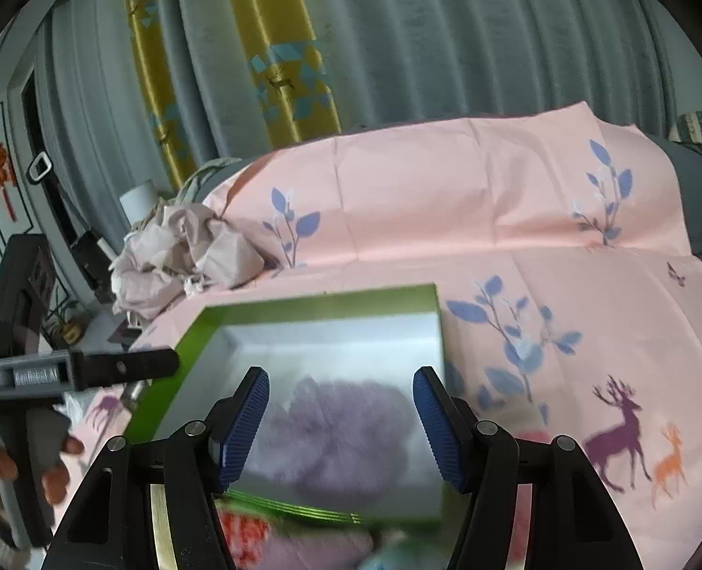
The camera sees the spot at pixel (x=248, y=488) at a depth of 18 cm.
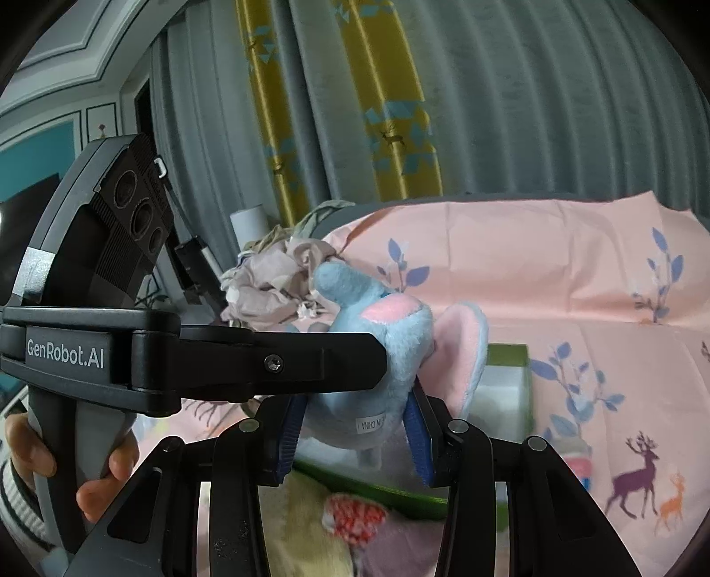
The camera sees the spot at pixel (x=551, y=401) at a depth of 26 cm.
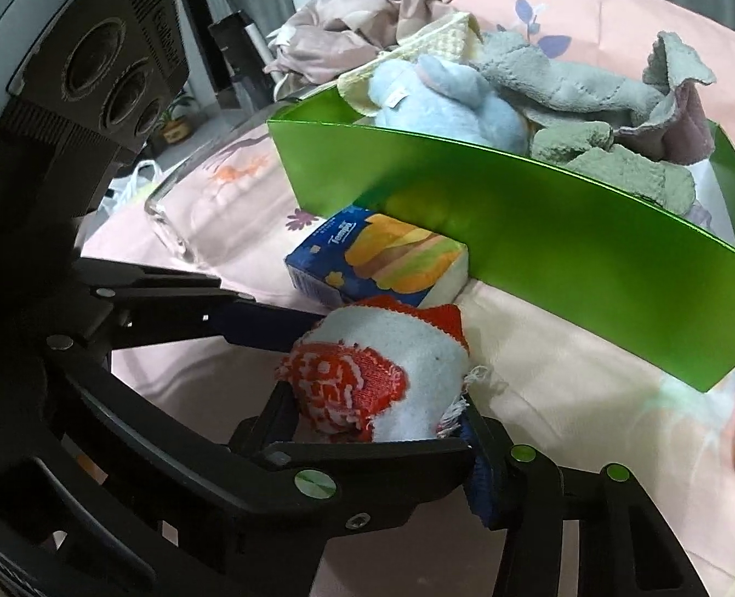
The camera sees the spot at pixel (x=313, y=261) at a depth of 15 cm.
